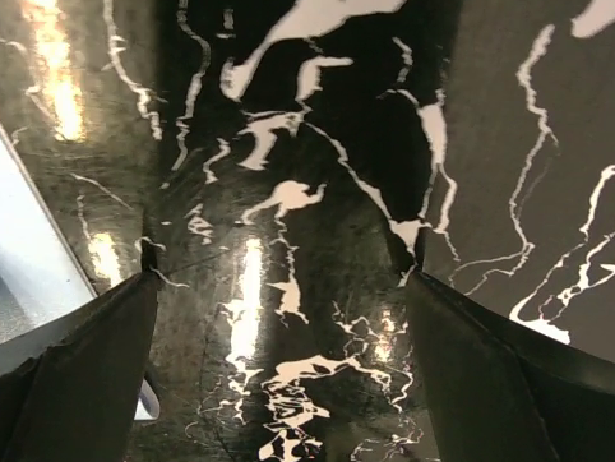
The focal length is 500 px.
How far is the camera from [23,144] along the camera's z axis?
0.117 meters

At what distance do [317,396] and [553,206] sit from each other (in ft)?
0.367

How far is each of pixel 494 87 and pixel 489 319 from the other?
0.051 metres

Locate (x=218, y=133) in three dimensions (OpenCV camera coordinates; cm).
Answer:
(-2.1, -2.3, 11.7)

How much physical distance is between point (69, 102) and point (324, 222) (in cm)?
7.0

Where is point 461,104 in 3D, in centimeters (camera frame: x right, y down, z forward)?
(3.5, -2.9, 11.4)

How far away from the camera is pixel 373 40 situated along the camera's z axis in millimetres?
104

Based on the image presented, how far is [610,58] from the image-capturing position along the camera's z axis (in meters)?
0.108

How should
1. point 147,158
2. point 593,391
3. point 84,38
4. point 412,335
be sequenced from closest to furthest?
1. point 593,391
2. point 84,38
3. point 147,158
4. point 412,335

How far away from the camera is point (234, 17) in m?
0.099

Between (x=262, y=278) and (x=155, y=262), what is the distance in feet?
0.105

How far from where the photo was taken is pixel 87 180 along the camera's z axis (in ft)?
0.408

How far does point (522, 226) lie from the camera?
0.140m

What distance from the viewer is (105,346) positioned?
10.7cm

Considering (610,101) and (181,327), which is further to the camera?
(181,327)

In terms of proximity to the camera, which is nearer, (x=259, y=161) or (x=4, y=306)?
(x=259, y=161)

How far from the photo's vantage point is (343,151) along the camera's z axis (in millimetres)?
121

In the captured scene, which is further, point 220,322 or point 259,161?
point 220,322

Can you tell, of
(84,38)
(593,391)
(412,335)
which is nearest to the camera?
(593,391)

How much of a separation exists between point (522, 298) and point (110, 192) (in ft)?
0.415

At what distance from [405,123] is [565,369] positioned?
62 millimetres

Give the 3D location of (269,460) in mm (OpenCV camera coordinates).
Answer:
(-18, 106, 232)

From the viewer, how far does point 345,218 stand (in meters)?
0.136
